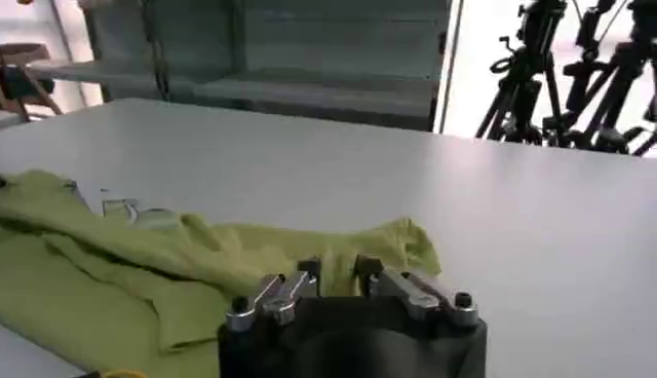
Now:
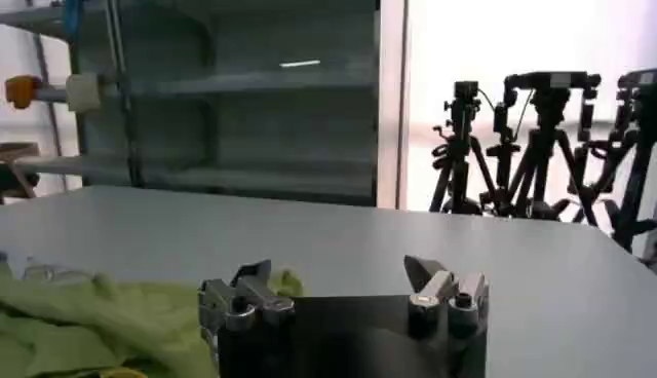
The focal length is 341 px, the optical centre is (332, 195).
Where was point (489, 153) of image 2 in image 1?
[565, 71]
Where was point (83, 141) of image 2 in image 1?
[96, 43]
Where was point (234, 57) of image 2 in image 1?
out of view
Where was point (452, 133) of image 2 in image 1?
[522, 45]
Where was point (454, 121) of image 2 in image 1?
[527, 30]
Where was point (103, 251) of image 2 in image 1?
[168, 181]
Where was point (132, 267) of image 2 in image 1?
[209, 203]
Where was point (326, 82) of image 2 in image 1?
out of view
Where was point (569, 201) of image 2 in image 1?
[642, 129]
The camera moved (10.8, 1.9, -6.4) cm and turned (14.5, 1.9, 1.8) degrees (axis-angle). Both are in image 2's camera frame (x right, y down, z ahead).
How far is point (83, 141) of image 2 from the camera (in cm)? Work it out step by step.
Match in image 1: (96, 43)
Lens distortion: small
With the camera's turn undone = (96, 43) rotated by (-14.5, -1.9, -1.8) degrees = (94, 143)
Shift in x = 94 - 83 = 11 px
Pixels from centre = 94 - 332 = -238 px
Depth = (focal length · move right - pixels from centre · move ahead) / shift = (341 · 10.8 - (-238) · (-6.4)) / 11 = (3682.8 - 1523.2) / 11 = 2159.6 / 11 = 196.3 cm
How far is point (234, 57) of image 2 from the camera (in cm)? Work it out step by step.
Match in image 1: out of view, so can't triangulate
Depth ≈ 159.7 cm
